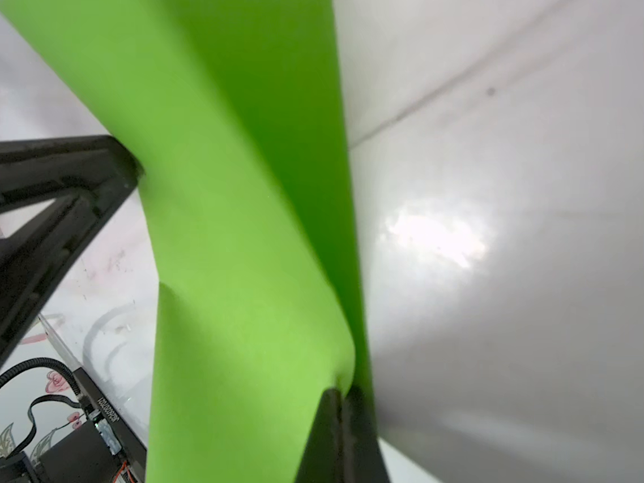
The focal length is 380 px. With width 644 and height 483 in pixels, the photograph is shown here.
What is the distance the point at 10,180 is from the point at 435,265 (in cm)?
11.5

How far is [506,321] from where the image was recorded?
0.196ft

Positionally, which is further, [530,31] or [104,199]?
[104,199]

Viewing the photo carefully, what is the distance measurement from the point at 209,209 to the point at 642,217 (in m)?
0.088

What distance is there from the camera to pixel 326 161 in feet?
0.218

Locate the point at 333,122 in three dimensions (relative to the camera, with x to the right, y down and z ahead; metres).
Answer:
(0.002, -0.019, 0.061)

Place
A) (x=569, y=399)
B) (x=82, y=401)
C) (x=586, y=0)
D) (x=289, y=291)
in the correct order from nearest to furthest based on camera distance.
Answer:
(x=586, y=0)
(x=569, y=399)
(x=289, y=291)
(x=82, y=401)

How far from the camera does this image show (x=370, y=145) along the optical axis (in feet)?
0.200

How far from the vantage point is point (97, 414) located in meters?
0.454

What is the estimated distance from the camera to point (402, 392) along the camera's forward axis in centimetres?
8.6

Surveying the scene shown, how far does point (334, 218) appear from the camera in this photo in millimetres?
73

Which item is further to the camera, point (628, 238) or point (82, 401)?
point (82, 401)

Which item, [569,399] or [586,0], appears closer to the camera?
[586,0]

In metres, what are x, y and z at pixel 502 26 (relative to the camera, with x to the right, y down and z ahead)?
(0.021, -0.023, 0.040)

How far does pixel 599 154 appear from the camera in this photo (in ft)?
0.133

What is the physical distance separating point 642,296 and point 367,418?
0.057 meters

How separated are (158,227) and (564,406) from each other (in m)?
0.123

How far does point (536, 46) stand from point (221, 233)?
0.272 ft

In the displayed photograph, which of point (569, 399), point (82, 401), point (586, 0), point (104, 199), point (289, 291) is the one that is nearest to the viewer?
point (586, 0)

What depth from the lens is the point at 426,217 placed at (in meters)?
0.061

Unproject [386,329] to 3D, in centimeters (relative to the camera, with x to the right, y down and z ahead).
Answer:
(1.3, 1.6, 8.1)

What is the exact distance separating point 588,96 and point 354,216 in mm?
41

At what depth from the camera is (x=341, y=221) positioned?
7.2 cm
